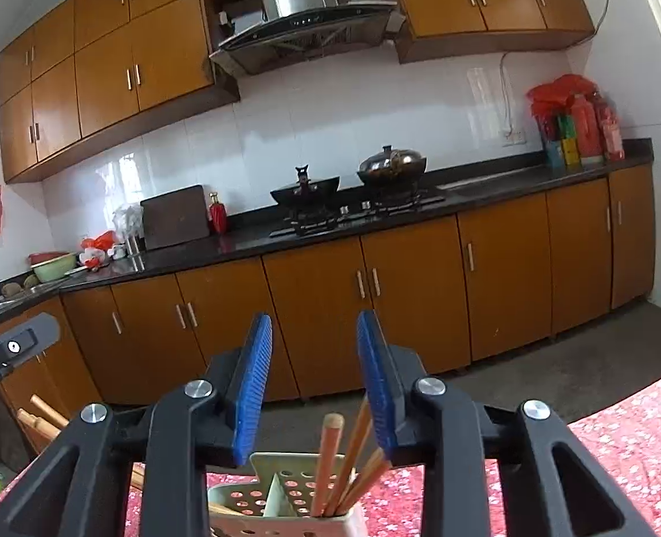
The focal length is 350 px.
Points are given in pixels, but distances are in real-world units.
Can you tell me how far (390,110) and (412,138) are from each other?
0.617ft

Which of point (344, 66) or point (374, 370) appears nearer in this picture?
point (374, 370)

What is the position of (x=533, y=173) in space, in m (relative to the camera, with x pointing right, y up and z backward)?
(1.010, 0.443, -1.496)

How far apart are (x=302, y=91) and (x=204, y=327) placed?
1.279m

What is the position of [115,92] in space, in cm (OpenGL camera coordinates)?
(-107.5, 85.7, -136.6)

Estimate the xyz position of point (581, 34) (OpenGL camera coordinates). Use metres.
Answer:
(1.395, 1.207, -1.232)

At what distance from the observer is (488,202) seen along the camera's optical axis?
4.124ft

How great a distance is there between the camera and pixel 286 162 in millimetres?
1796

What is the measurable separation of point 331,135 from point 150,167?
42.58 inches

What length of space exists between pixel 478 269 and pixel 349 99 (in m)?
1.085

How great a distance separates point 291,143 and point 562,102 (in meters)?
1.497

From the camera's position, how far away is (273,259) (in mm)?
1345

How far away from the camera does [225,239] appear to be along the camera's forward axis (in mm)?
1632

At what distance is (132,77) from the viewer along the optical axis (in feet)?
4.414

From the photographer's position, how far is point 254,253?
1341 millimetres

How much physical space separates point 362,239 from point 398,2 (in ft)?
3.659

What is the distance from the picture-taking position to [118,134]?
1.601 meters

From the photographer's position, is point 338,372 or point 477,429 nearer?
point 477,429

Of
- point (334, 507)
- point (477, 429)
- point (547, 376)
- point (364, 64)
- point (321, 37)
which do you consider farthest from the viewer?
point (364, 64)

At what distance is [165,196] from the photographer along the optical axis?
71.30 inches

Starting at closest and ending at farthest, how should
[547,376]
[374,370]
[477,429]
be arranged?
[477,429] < [374,370] < [547,376]

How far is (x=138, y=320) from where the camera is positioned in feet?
4.723

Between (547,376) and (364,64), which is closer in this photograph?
(547,376)
